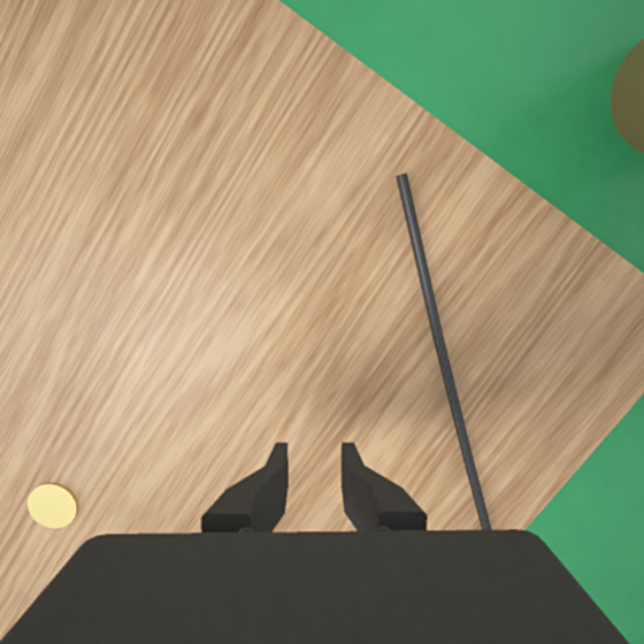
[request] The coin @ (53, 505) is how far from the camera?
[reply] Around 18.9 cm.
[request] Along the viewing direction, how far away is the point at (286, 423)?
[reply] Maybe 18.2 cm.
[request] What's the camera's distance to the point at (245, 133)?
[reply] It's 16.0 cm away.
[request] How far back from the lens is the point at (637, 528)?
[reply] That's 19.1 cm.
